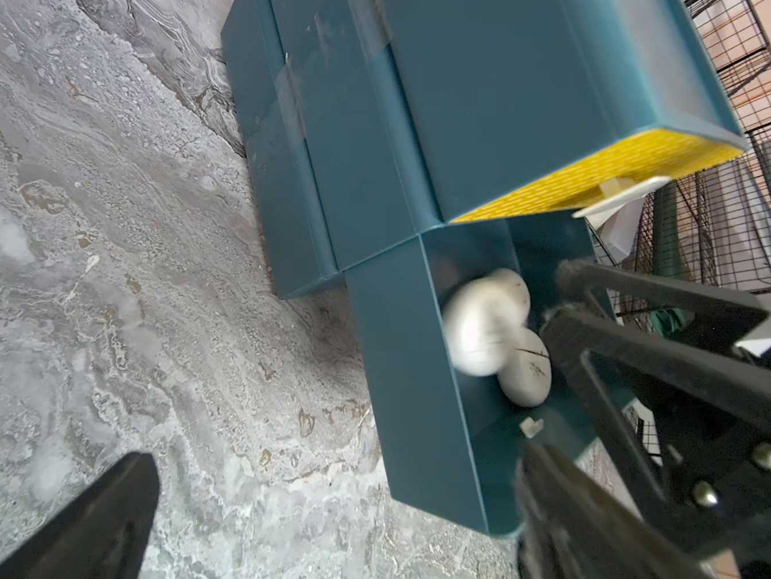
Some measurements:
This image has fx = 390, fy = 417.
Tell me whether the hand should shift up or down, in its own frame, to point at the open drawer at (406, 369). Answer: down
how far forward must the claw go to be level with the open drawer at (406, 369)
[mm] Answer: about 75 mm
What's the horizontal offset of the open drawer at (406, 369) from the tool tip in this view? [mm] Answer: right: 32 mm
